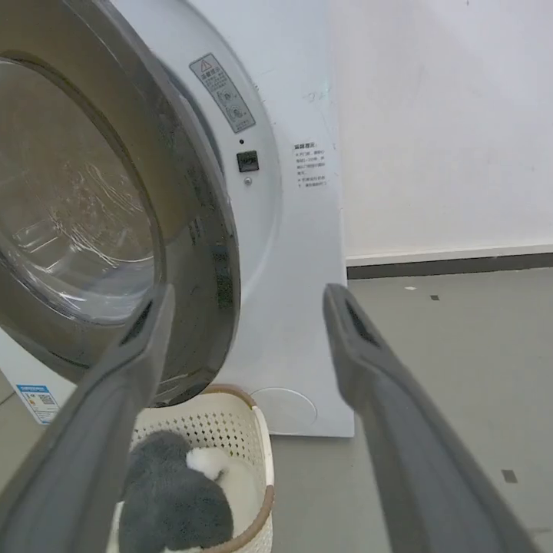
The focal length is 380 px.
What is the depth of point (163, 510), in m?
0.45
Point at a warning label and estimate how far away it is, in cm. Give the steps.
Pixel: (206, 67)
Endpoints: (200, 58), (247, 127)
Apparent size = √((247 − 200)² + (127 − 58)²) = 83 px
Physical size ≈ 8.1 cm
Depth = focal length × physical size / apparent size = 380 × 8.1 / 83 = 37.1 cm
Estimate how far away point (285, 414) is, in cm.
59.9
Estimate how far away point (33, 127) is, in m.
0.46
